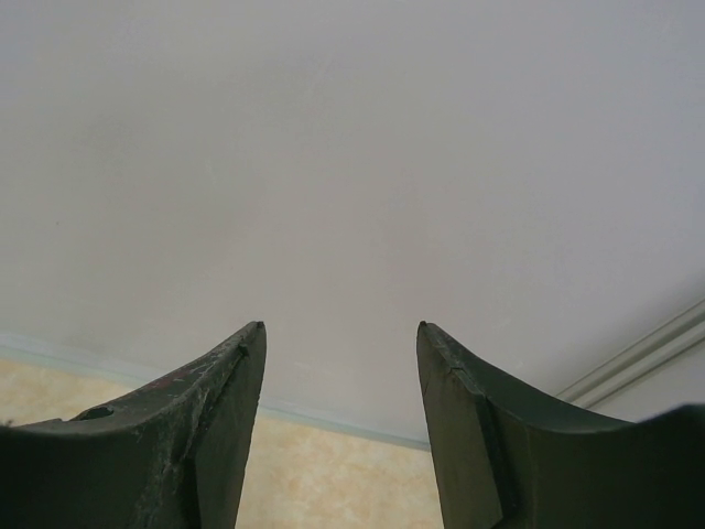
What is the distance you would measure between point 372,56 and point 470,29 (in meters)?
0.068

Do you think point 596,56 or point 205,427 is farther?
point 596,56

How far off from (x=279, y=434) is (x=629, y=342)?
0.462 metres

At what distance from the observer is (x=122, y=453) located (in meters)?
0.053

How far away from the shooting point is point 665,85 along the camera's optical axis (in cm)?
31.9

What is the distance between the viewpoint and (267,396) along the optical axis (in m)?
0.586

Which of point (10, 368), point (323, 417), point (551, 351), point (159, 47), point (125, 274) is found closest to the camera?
point (159, 47)

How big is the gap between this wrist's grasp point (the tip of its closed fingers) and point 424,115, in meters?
0.236

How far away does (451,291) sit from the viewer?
466mm

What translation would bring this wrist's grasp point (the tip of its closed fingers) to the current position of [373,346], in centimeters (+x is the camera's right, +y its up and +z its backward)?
(3.0, -7.5, -37.7)

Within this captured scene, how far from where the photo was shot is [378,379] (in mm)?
573

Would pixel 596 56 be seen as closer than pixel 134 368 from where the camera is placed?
Yes

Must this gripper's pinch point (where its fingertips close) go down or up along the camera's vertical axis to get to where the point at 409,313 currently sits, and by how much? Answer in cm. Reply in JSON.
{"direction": "down", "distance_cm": 3.1}

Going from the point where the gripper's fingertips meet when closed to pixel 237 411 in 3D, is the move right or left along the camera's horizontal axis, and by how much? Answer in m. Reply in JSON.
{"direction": "left", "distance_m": 0.025}

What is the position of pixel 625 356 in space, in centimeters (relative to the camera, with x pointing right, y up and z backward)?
(34.4, -11.1, -53.9)

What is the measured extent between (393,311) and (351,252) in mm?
98

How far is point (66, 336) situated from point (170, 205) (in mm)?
246

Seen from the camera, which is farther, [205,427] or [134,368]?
[134,368]

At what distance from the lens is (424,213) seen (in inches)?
15.52

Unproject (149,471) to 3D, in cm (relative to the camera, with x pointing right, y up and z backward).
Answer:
(-2.9, -2.9, -6.0)

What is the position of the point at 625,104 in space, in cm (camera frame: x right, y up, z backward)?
(21.0, 12.6, -32.8)

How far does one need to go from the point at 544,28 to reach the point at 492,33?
3.5 centimetres

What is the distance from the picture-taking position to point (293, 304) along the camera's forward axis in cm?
47.3

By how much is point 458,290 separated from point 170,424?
1.386 feet

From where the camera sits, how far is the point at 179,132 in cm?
33.6

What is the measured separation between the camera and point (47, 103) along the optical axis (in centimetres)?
31.6

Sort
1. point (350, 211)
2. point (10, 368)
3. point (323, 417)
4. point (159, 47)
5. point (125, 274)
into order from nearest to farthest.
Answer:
1. point (159, 47)
2. point (350, 211)
3. point (125, 274)
4. point (10, 368)
5. point (323, 417)
